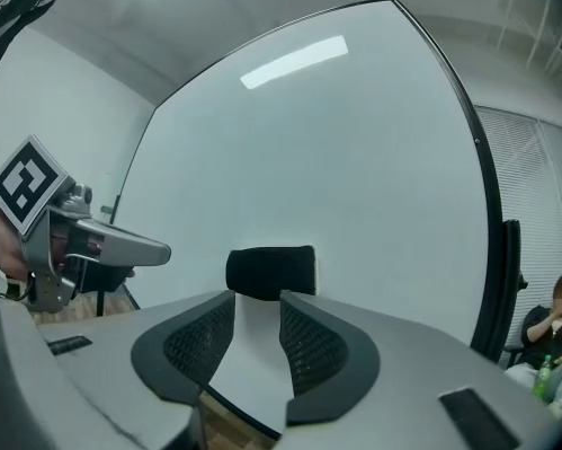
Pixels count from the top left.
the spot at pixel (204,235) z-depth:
10.8 in
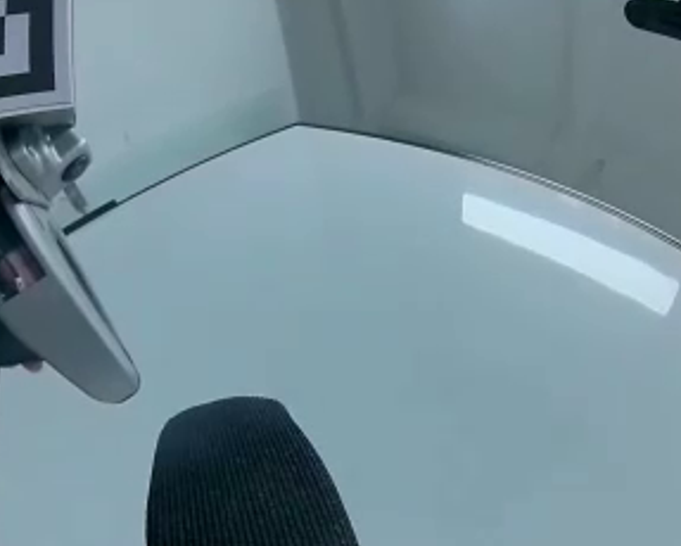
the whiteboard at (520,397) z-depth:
10.5 in
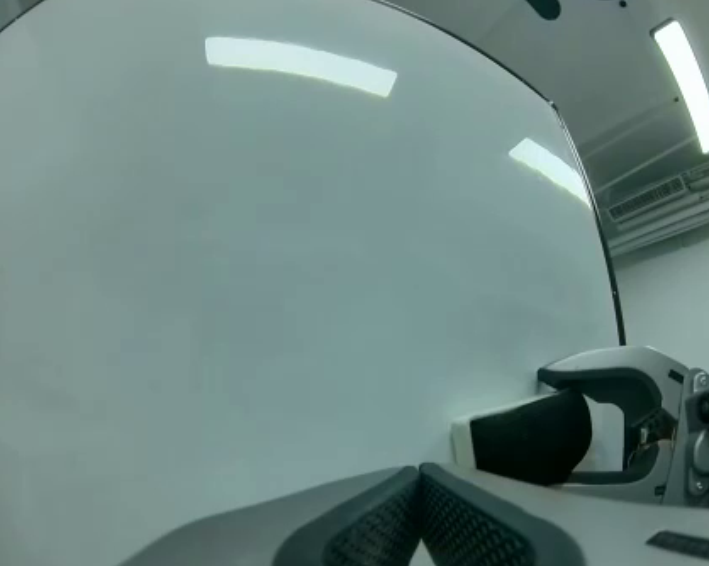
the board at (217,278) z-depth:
5.3 in
